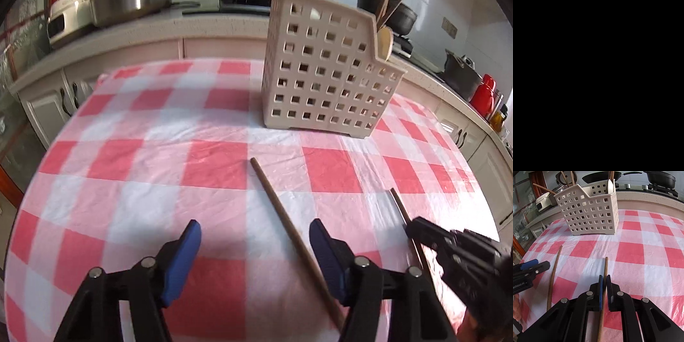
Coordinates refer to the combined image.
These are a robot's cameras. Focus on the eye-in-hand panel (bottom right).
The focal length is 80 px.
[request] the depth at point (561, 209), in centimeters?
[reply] 18.0
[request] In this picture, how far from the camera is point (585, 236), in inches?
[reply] 9.1
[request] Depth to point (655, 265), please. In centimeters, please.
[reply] 12.4
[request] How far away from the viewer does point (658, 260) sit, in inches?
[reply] 5.0
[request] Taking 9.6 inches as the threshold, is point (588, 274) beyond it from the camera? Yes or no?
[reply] No.
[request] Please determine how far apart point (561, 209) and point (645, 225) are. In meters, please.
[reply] 0.255
